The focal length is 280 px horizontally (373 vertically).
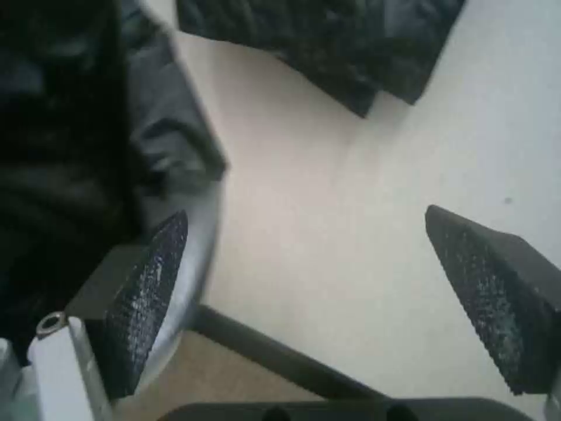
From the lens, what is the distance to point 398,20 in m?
0.280

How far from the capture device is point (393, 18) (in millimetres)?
279

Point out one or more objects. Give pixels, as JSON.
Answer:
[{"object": "bin", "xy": [201, 234]}]

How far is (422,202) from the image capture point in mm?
376
